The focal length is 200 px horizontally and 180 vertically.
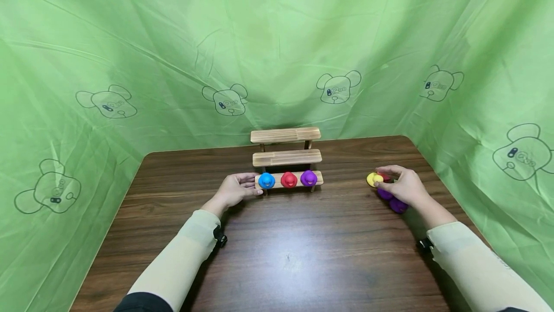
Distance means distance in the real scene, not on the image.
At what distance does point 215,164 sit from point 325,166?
0.384m

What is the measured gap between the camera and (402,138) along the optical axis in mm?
754

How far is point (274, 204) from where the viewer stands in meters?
0.598

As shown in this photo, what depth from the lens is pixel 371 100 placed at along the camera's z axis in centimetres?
62.0

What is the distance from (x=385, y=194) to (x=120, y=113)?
81.0cm

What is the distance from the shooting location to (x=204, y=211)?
46.6cm

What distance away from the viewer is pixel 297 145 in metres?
0.765

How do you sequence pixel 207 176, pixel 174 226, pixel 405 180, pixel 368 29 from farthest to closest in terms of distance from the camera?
pixel 207 176
pixel 174 226
pixel 405 180
pixel 368 29

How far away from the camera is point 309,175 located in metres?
0.556

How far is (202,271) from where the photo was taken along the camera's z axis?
49.0 centimetres

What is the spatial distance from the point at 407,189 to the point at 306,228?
0.276 m

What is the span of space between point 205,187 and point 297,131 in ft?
1.140

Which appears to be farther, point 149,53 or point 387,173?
point 387,173

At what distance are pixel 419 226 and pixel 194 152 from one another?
2.506 feet

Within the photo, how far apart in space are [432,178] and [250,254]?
1.993 feet

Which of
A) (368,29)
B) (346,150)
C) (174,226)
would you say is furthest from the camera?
(346,150)

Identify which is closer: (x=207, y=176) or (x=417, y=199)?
(x=417, y=199)

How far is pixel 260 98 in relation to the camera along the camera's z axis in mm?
570

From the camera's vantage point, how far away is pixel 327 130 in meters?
0.723

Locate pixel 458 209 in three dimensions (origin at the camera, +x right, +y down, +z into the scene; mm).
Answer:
(520, 174, 581)

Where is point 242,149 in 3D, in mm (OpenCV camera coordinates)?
(-138, -25, 768)

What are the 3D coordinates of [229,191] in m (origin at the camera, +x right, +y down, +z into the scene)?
(-0.124, 0.101, 0.512)

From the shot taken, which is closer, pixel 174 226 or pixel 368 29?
pixel 368 29
